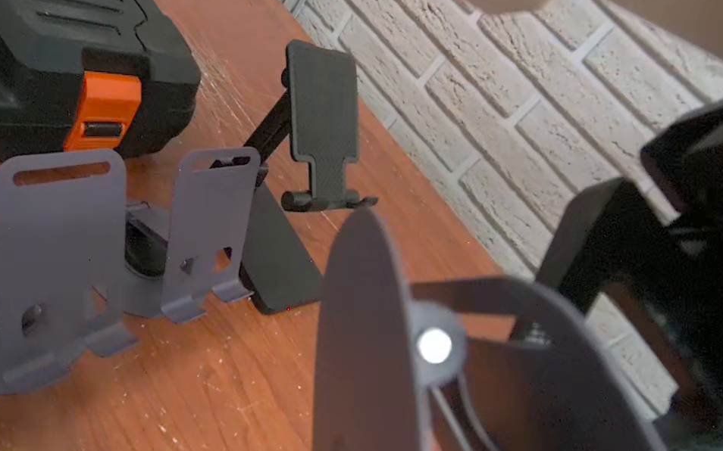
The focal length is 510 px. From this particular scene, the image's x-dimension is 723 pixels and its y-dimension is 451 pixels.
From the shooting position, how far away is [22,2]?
0.239 m

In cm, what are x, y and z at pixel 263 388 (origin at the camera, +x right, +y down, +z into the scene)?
(-6.0, 9.1, 29.2)

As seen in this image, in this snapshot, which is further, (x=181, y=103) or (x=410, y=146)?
(x=410, y=146)

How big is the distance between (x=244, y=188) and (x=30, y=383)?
0.138 metres

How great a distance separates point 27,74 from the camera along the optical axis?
0.228 metres

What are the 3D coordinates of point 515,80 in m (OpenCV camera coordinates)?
(0.172, -0.158, 0.652)

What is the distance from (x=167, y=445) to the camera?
0.233 m

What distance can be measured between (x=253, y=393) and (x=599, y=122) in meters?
0.492

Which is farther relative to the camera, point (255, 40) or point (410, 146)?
point (410, 146)

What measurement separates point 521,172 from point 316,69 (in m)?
0.404

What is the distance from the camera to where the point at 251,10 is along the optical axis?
0.648m

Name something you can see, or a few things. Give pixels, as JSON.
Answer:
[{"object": "phone stand", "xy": [357, 408]}]

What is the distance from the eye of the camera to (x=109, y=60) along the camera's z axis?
267 millimetres

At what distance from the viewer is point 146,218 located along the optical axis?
298 mm

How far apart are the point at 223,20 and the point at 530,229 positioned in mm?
434

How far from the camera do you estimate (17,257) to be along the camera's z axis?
0.168m

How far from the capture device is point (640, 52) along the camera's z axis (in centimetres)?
58.7

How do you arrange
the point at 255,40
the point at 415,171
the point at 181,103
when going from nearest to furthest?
the point at 181,103 < the point at 255,40 < the point at 415,171
